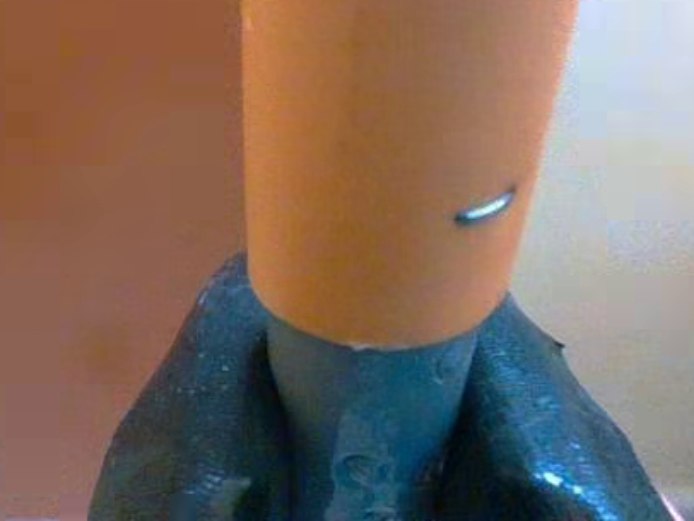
The image puts point (482,298) at a depth of 6 cm.
Point (332,333) is at a depth of 6 cm.
Measured point to point, point (366,474) and point (276,318) are 2 cm apart.
The straight-line distance between point (332,333) and point (363,412) is 1 cm.
Point (363,412) lies at roughly 7 cm from the camera.
The image puts point (378,110) at a depth of 6 cm.
Measured in 3D, the distance from point (482,298) to point (523,356) is 1 cm.
